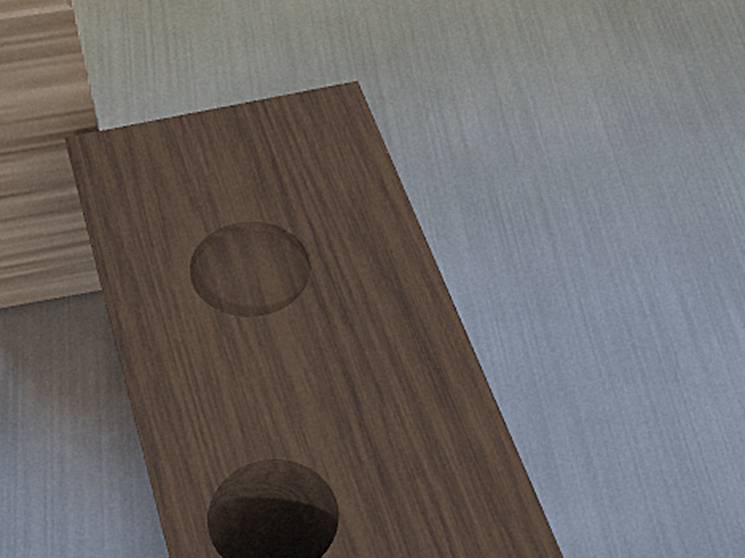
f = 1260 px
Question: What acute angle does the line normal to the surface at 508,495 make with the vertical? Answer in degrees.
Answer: 0

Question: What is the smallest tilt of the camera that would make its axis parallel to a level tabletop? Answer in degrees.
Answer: 53

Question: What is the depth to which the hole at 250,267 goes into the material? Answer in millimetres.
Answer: 3

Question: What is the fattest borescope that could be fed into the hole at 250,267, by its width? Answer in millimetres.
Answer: 23

